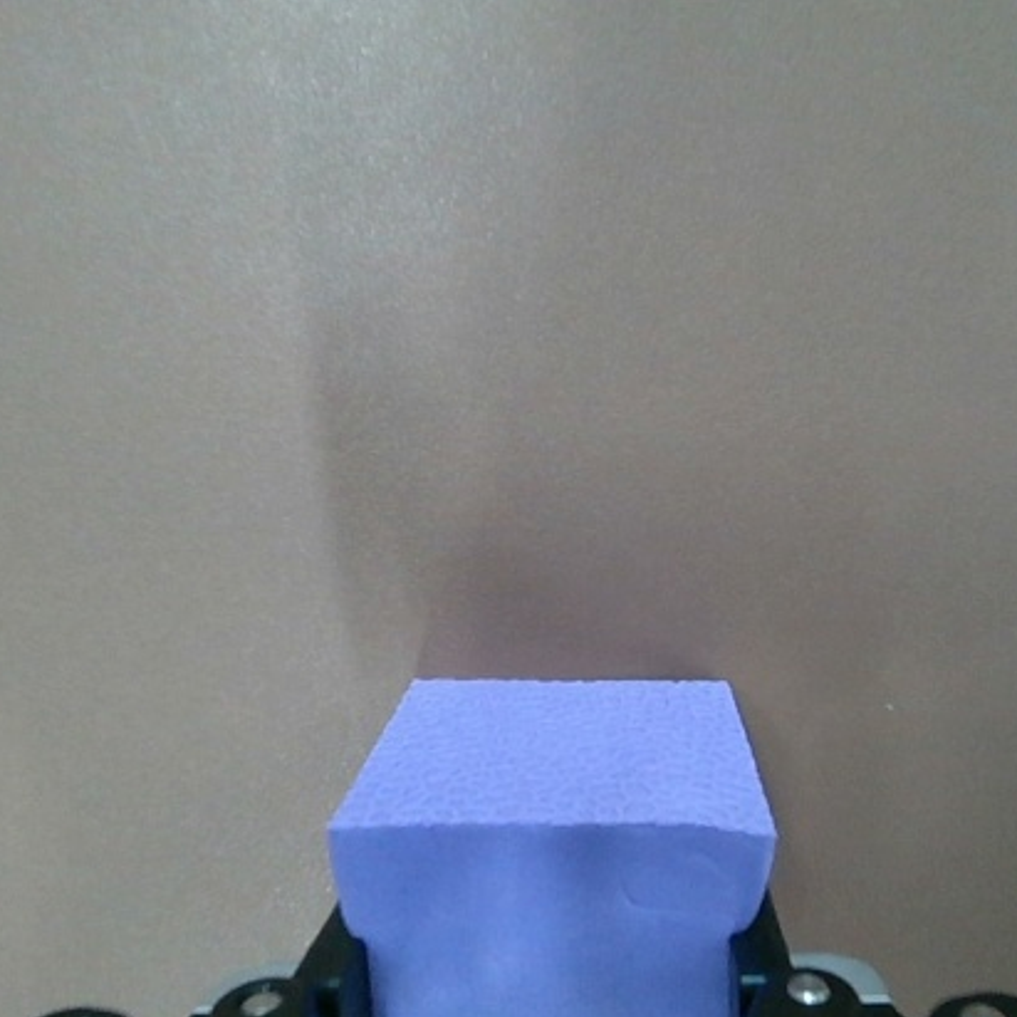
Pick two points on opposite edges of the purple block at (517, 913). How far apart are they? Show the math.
Real size ≈ 5.5 cm
Opposite edges: (345, 913), (753, 913)
Apparent size = 753 − 345 = 408 px
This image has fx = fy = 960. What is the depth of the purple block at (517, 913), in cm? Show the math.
Depth = focal length × real size / apparent size = 960 × 5.5 / 408 = 12.9 cm
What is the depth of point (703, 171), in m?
0.168
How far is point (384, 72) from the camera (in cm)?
16.4
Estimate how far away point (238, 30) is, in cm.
16.2
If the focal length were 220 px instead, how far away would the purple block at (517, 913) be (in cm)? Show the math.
Depth = focal length × real size / apparent size = 220 × 5.5 / 408 = 3.0 cm
